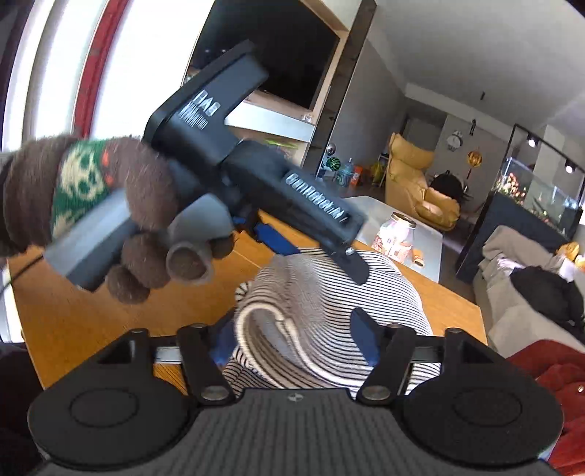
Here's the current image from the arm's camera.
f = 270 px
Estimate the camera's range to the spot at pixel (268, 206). roughly 16.5 centimetres
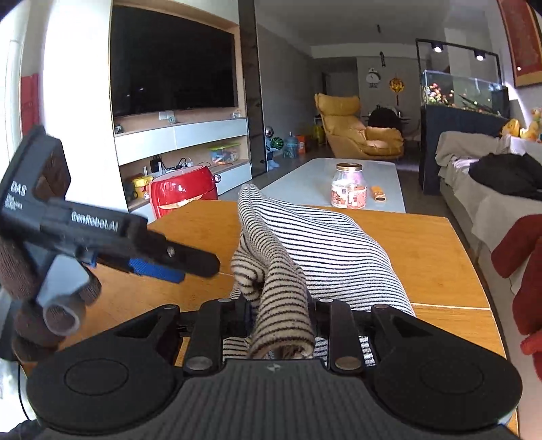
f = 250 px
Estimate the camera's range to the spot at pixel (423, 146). roughly 207.0 centimetres
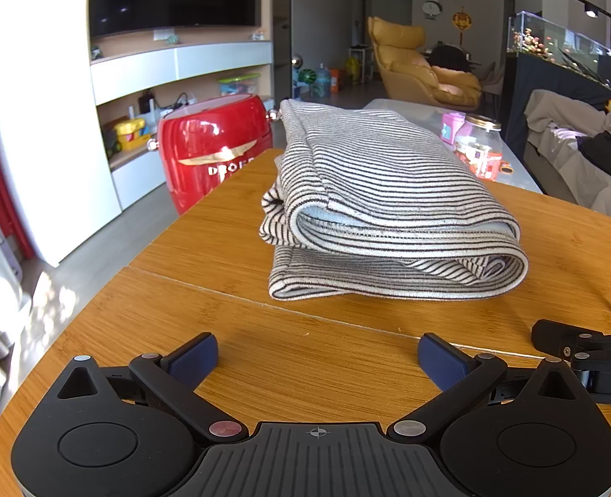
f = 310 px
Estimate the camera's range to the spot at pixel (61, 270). roughly 104.9 centimetres
